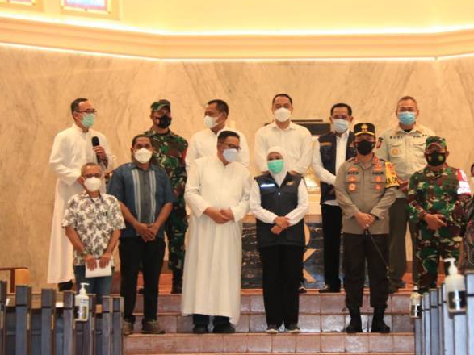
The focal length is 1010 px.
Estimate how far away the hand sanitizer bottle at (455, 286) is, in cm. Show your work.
Edge pixels: (450, 258), (458, 313)
Real span ≈ 29.3 cm
Apparent span = sqrt((458 - 450)^2 + (313 - 258)^2) = 56 px
Depth = focal length * real span / apparent span = 1010 * 29.3 / 56 = 528.4 cm
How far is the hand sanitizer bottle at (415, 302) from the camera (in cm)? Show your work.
Edge pixels: (415, 286), (415, 318)
Real span ≈ 25.3 cm
Apparent span = 318 - 286 = 32 px
Depth = focal length * real span / apparent span = 1010 * 25.3 / 32 = 798.5 cm
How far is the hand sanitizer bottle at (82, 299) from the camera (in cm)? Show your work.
Edge pixels: (82, 282), (82, 321)
Real span ≈ 26.9 cm
Apparent span = 321 - 282 = 39 px
Depth = focal length * real span / apparent span = 1010 * 26.9 / 39 = 696.6 cm
